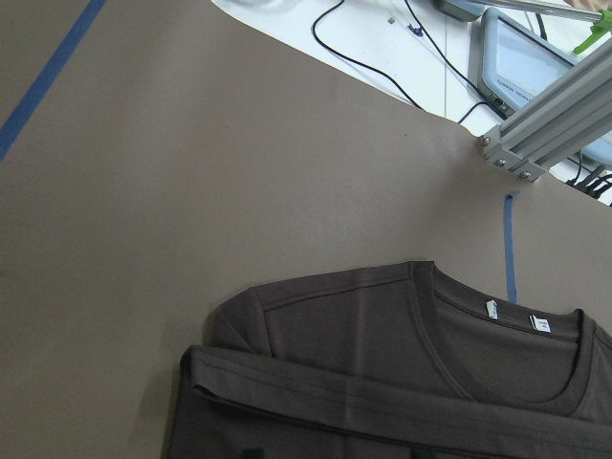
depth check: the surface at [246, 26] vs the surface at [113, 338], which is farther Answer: the surface at [246, 26]
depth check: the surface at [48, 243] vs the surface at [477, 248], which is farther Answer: the surface at [477, 248]
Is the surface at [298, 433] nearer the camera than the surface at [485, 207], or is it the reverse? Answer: the surface at [298, 433]
